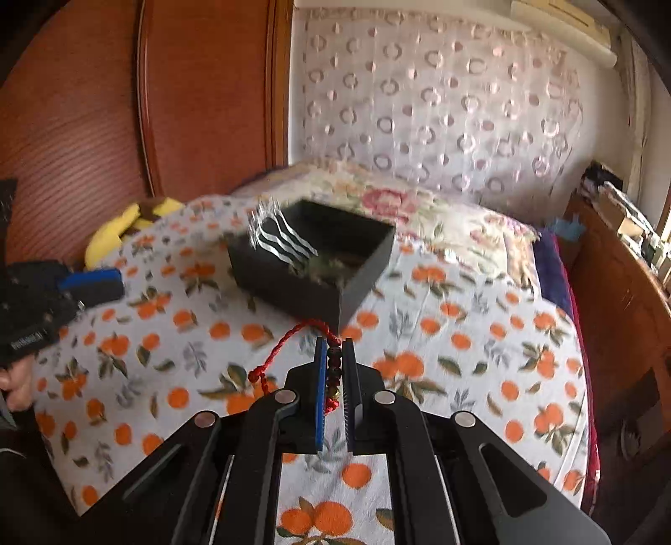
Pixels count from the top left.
How much distance separates the camera from the spot at pixel (415, 169), in meters? Tell me briefly. Answer: Approximately 1.860 m.
Which is farther out, the spot at pixel (544, 387) or the spot at pixel (495, 225)? Tell me briefly. Answer: The farther one is the spot at pixel (495, 225).
More than 0.07 m between the camera and the spot at pixel (211, 390)? Answer: Yes
Which is at a greater distance from the camera, the spot at pixel (245, 291) or the spot at pixel (173, 117)? Tell me briefly. Answer: Probably the spot at pixel (173, 117).
